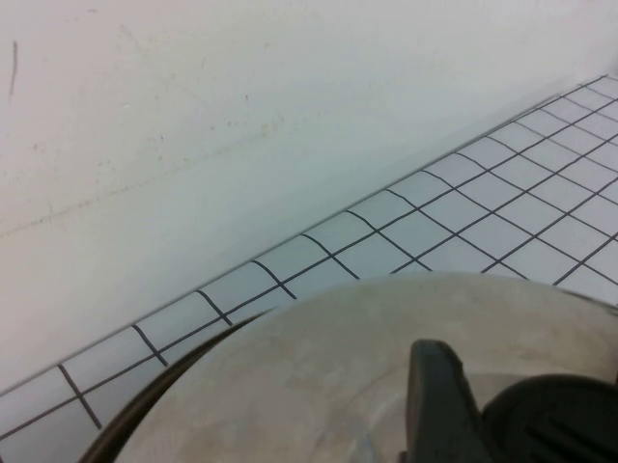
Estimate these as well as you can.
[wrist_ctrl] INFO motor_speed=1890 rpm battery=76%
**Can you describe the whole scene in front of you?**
A large, pale beige rounded object with a dark edge fills the lower part of my view, with black shapes in front of it at the bottom right. Behind it is a white surface marked with a grid of black lines, and beyond that is a plain, scuffed white surface.

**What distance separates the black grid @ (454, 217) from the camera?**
52.1 centimeters

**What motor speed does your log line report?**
1890 rpm

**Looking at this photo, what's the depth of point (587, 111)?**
70.2 centimeters

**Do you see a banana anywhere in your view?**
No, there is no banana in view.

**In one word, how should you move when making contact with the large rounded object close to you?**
Gently

